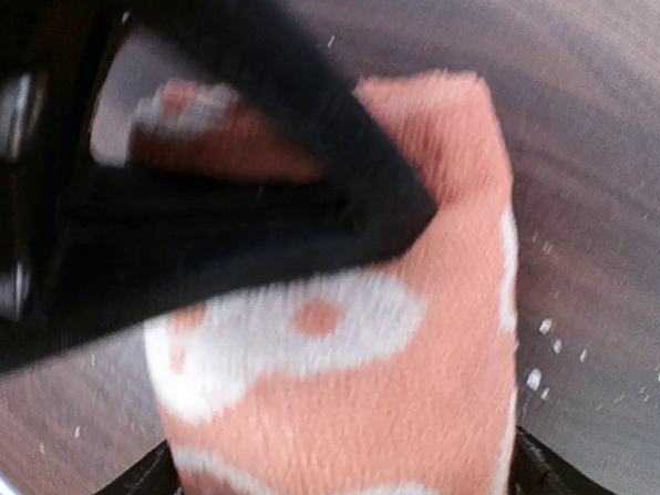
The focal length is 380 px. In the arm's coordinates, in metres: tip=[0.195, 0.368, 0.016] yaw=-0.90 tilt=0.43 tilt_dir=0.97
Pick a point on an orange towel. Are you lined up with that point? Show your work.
Orange towel: pixel (348, 395)
Where the gripper would land: (351, 445)
Gap right in the image ≈ 0.005 m
Gap up in the image ≈ 0.032 m
Image right, in the arm's axes = (cos(yaw), sin(yaw)) = (cos(-0.90), sin(-0.90)) = (0.622, -0.783)
Image up, in the arm's axes = (-sin(yaw), cos(yaw)) = (0.783, 0.622)
Move = gap right × image right + gap up × image up = 0.005 × (0.622, -0.783) + 0.032 × (0.783, 0.622) = (0.028, 0.016) m
Target = tip + move = (0.195, 0.368) + (0.028, 0.016) = (0.223, 0.384) m
Length of the move = √(0.028² + 0.016²) = 0.032 m
Lined up (within 0.02 m)? 0.032 ≥ 0.02, so no
